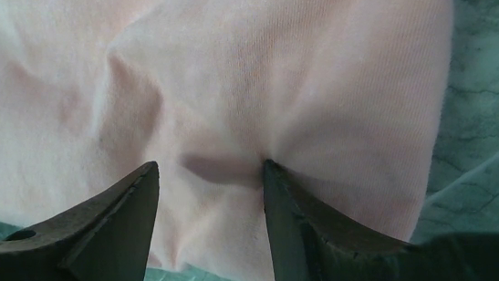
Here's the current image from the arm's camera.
### Quick one: depth of the cloth at (207, 42)?
Approx. 130 mm.

### Follow the gripper's pointing line: does it get within 20 mm of the cloth at (207, 42)? Return a boolean.
False

